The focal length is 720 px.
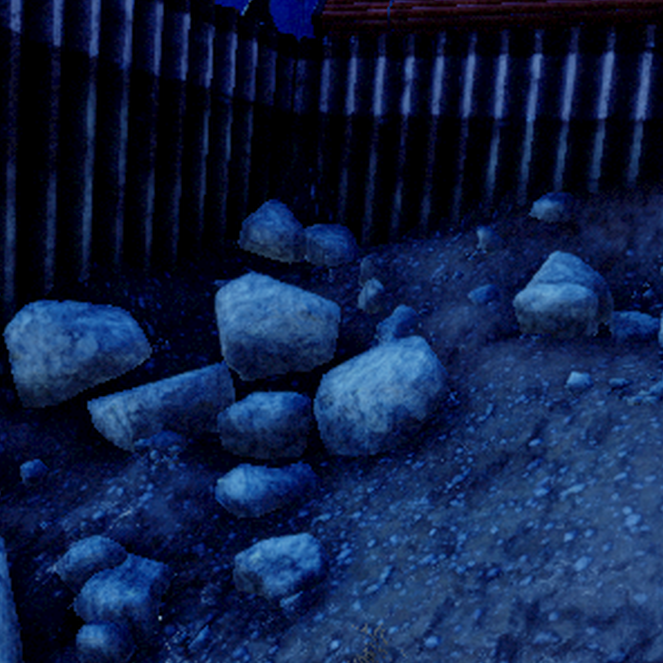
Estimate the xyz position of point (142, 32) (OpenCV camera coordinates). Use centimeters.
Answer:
(-238, -384, 919)

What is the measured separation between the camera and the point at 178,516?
613 cm

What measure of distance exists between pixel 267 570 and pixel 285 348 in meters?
3.34

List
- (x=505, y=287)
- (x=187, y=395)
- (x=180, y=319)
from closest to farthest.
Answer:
1. (x=187, y=395)
2. (x=505, y=287)
3. (x=180, y=319)

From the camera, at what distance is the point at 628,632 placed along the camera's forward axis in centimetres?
357

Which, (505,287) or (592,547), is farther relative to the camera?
(505,287)

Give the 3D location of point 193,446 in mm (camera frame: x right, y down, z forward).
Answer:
(-1252, 1053, 6885)

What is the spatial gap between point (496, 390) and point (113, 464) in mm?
3683

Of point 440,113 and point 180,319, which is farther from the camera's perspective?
point 440,113

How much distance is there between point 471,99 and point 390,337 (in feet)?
14.7

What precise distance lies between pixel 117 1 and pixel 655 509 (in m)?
8.17

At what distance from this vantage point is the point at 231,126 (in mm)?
10967

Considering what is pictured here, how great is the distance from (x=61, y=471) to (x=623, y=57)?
853 cm

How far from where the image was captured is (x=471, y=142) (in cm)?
1048

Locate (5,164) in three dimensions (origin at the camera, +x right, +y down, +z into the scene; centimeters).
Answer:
(-343, -180, 786)

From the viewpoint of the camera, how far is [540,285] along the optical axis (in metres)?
7.54

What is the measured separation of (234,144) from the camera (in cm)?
1107

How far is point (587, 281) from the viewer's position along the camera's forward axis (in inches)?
294

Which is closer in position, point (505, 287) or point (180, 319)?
point (505, 287)

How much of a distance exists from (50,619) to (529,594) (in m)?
3.43

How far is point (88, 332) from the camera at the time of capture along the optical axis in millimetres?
7554

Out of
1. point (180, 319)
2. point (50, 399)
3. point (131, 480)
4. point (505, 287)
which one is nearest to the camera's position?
point (131, 480)

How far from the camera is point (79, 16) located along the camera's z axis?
8.37 metres
